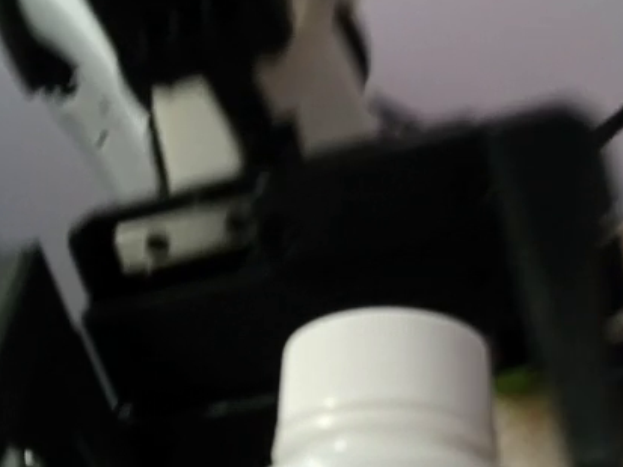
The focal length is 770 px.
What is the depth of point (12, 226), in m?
0.734
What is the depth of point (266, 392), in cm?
16.3
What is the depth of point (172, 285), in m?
0.170
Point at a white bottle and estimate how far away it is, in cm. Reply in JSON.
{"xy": [385, 424], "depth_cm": 8.3}
